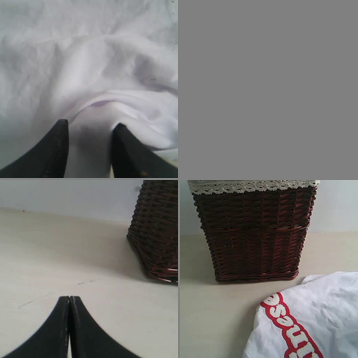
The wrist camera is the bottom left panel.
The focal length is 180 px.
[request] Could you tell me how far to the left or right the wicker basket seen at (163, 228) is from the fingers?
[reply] Around 7.6 inches right.
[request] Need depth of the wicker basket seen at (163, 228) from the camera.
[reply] Estimated at 14.7 inches.
